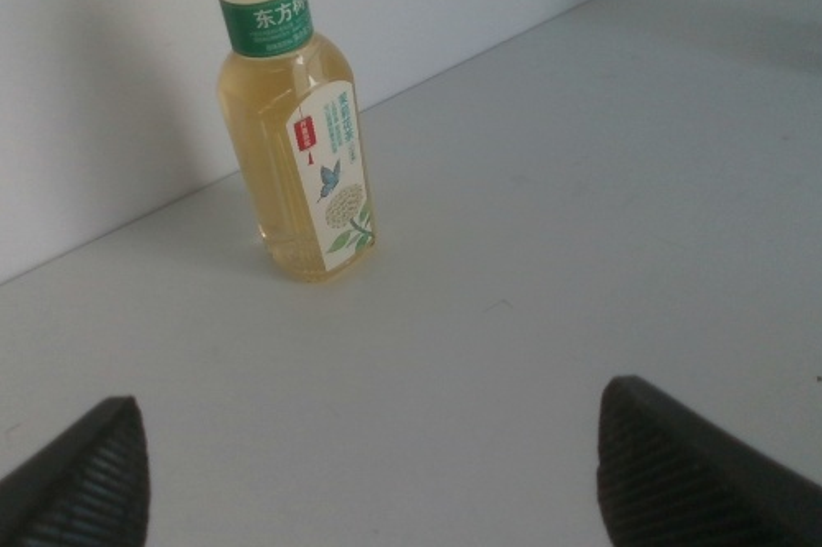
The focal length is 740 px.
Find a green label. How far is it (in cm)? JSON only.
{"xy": [268, 27], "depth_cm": 34.0}
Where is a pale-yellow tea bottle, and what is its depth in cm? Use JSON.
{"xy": [286, 89], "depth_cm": 35.4}
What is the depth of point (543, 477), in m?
0.34
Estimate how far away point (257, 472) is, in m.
0.36
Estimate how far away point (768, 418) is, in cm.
33.9
